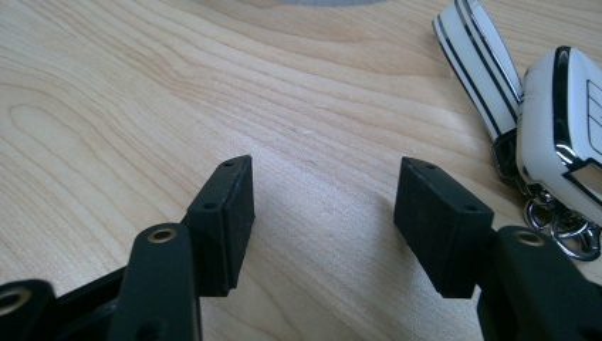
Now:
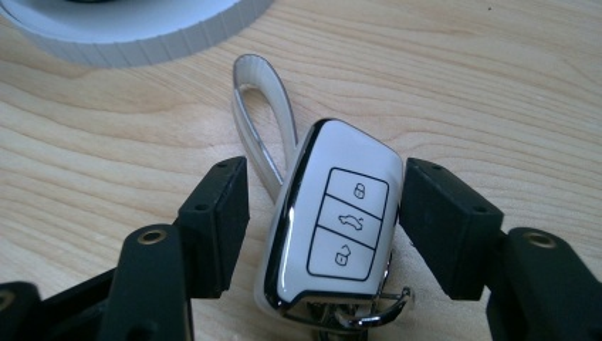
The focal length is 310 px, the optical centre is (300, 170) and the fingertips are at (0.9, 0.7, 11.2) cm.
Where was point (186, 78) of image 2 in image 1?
[368, 20]
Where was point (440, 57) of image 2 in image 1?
out of view
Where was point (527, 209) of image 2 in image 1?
out of view
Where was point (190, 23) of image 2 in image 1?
out of view
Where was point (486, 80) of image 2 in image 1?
out of view
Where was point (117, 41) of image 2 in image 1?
out of view
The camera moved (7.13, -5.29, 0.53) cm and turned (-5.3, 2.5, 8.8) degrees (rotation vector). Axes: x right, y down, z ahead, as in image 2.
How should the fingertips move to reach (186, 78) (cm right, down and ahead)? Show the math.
In image 1: (368, 20)
Lens distortion: small
Corrected for the turn = (368, 20) rotated by (5.3, -2.5, -8.8) degrees = (330, -24)
Shift in x = 330 - 186 = 144 px
Pixels from centre = 330 - 300 = 30 px
Depth = (focal length · move right - pixels from centre · move ahead) / shift = (310 · 7.13 - 30 · 0.53) / 144 = (2210.3 - 15.9) / 144 = 2194.4 / 144 = 15.2 cm
Right of the camera = (x - centre x) · depth / focal length = (186 - 300) · 15.2 / 310 = -5.6 cm
Down from the camera = (y - centre y) · depth / focal length = (78 - 170) · 15.2 / 310 = -4.5 cm
Offset = (right, down, depth) - fingertips = (-5.6, -4.5, 15.2) - (0.9, 0.7, 11.2) = (-6.5, -5.2, 4.0) cm
Between the fingers? no
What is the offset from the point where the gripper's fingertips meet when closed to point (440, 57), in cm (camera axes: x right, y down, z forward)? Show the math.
In image 1: out of view, so can't triangulate
Depth ≈ 15.3 cm
Right of the camera = (x - centre x) · depth / focal length = (440 - 300) · 15.3 / 310 = 6.9 cm
Down from the camera = (y - centre y) · depth / focal length = (57 - 170) · 15.3 / 310 = -5.6 cm
Offset = (right, down, depth) - fingertips = (6.9, -5.6, 15.3) - (0.9, 0.7, 11.2) = (6.0, -6.3, 4.1) cm
Between the fingers? no
